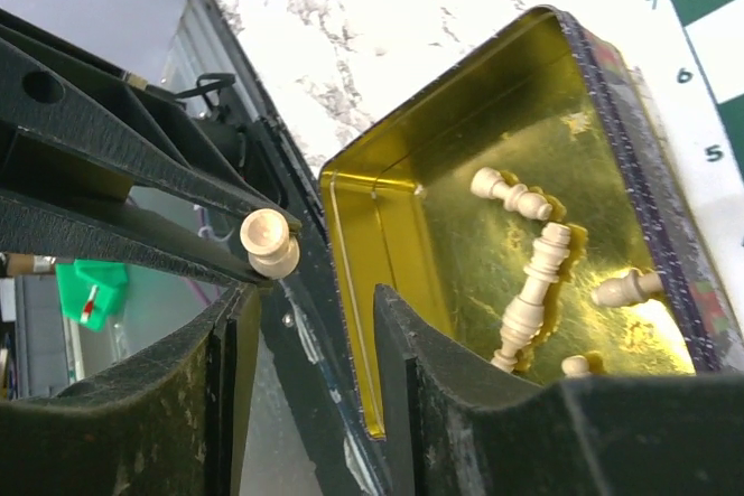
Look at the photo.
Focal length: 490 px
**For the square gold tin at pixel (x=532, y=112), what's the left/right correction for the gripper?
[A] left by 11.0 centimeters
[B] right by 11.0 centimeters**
B

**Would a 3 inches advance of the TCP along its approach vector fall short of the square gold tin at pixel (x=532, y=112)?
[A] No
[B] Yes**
B

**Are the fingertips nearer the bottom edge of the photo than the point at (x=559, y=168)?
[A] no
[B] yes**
B

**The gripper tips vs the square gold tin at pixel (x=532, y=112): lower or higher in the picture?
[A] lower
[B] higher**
A

